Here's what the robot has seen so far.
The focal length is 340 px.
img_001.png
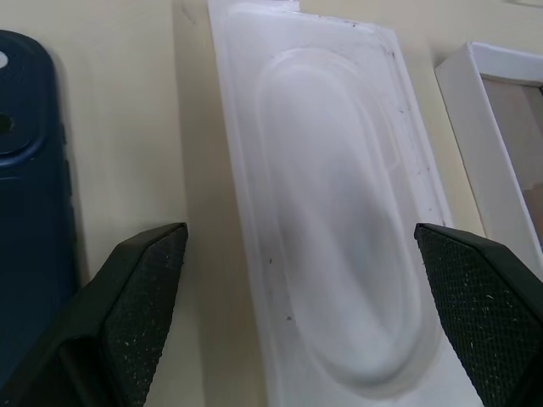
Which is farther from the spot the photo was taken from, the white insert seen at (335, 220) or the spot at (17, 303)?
the white insert seen at (335, 220)

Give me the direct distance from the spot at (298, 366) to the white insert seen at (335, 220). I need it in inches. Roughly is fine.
2 inches

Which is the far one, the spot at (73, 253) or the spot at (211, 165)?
the spot at (211, 165)

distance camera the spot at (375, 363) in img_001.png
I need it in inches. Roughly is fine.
4 inches

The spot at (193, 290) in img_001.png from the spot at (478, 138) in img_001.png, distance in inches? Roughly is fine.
6 inches

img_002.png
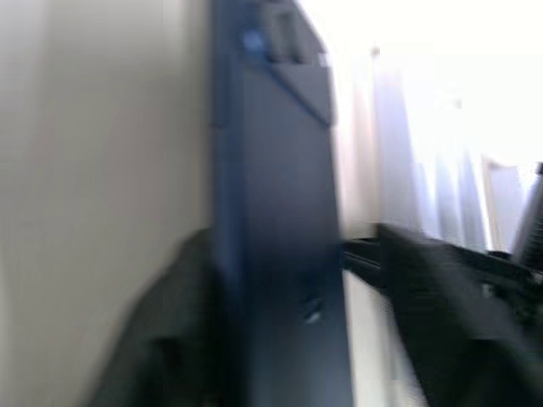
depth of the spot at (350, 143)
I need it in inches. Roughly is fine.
7 inches

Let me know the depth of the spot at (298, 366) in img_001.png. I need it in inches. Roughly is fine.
4 inches

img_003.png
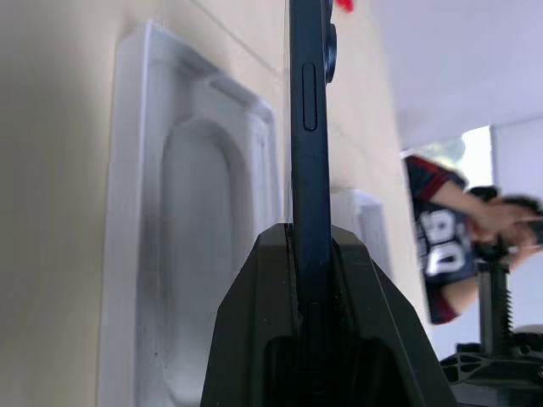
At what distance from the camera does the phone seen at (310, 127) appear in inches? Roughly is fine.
3 inches

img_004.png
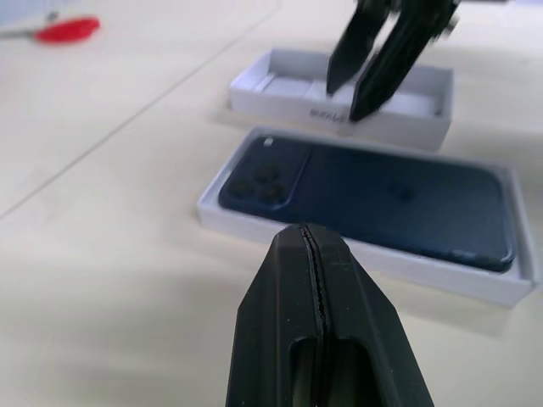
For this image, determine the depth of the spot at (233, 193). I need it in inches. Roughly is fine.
8 inches

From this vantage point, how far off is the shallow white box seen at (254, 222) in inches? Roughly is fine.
7 inches

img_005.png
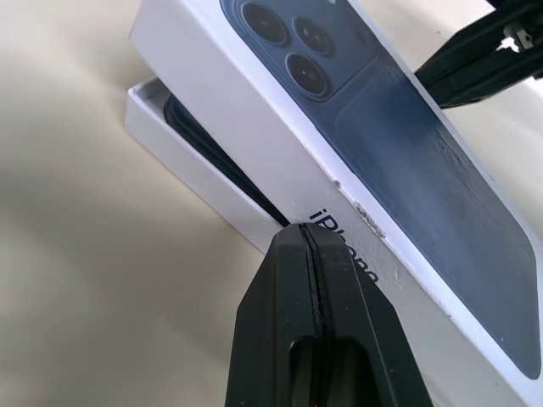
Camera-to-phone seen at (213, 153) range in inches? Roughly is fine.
4 inches

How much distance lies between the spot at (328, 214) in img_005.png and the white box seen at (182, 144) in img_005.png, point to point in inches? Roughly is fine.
2 inches

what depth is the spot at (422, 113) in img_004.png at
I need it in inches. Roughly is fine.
11 inches

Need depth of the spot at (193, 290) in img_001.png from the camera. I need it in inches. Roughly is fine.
4 inches

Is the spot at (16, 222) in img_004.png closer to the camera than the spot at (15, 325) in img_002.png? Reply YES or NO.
NO

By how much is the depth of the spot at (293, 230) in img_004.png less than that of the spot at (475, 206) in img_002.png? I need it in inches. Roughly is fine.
8 inches

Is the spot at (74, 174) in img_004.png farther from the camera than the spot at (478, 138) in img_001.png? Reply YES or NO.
YES

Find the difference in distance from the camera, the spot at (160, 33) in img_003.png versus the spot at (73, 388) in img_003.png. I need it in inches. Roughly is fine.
2 inches

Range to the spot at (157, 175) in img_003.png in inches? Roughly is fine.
6 inches

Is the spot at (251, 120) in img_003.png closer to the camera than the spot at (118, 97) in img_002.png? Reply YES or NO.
NO

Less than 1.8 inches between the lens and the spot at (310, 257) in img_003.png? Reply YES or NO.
NO

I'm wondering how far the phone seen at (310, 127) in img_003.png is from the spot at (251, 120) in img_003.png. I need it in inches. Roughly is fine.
6 inches

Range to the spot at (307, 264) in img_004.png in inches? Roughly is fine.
3 inches

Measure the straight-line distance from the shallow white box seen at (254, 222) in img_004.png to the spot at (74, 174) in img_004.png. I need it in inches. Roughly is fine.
6 inches

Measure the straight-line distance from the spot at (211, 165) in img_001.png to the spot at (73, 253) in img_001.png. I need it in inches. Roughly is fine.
2 inches

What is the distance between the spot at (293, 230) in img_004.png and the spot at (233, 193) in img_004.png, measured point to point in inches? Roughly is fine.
5 inches

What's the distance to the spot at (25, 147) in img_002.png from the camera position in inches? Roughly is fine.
3 inches

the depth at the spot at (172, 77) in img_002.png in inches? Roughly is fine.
4 inches

